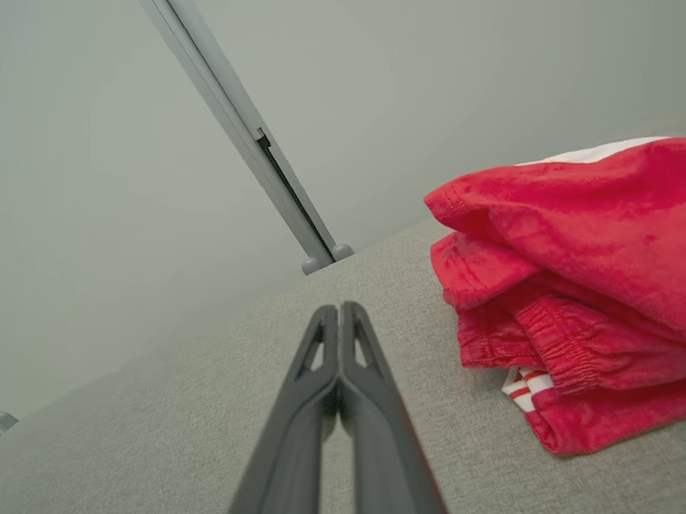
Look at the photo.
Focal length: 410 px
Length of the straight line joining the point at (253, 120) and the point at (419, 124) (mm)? about 287 millimeters
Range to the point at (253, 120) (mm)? about 716 millimeters
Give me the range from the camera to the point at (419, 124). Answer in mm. about 720 millimeters
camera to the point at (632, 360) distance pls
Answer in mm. about 185 millimeters
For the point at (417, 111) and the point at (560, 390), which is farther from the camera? the point at (417, 111)
